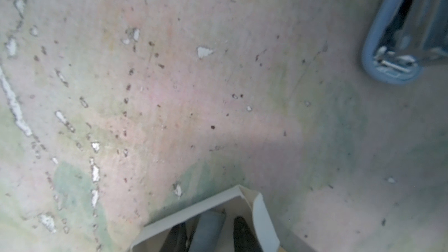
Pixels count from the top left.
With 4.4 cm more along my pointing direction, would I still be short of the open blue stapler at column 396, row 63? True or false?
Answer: False
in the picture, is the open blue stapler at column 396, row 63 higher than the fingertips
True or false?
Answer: True
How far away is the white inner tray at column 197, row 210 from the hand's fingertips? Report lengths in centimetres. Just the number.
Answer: 1.1
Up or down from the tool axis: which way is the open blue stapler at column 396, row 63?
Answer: up
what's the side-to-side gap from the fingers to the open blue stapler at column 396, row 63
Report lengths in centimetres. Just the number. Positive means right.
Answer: 8.2
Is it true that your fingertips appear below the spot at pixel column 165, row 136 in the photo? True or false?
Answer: True
